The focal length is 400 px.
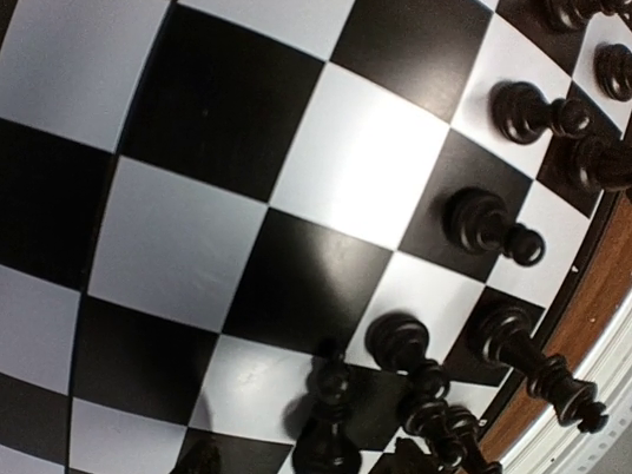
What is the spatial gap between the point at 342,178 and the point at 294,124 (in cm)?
1.5

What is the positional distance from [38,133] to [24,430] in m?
0.083

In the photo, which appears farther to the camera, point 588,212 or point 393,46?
point 588,212

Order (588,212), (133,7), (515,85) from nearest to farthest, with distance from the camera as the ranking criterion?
(133,7)
(515,85)
(588,212)

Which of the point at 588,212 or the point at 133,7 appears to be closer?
the point at 133,7

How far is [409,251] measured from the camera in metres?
0.092

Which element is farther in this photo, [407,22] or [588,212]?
[588,212]

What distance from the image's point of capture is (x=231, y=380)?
92 mm

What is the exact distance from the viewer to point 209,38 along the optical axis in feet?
0.221

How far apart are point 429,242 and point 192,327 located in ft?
0.193

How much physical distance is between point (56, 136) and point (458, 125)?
0.282ft

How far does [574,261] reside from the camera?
11.0 centimetres

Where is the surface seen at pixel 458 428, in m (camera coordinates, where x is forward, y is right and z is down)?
(0.109, 0.045, 0.059)

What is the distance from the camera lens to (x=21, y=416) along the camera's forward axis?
0.266ft

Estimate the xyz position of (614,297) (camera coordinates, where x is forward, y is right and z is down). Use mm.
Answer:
(151, 142, 27)

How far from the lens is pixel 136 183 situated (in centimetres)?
7.2

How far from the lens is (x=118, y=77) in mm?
65

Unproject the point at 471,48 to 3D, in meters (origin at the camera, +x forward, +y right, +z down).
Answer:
(0.080, 0.036, -0.043)

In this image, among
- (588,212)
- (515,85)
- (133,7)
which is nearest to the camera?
(133,7)

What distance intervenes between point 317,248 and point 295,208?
1.0cm

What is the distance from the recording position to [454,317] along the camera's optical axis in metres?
0.103

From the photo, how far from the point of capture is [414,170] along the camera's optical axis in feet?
0.282

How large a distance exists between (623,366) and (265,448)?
204mm
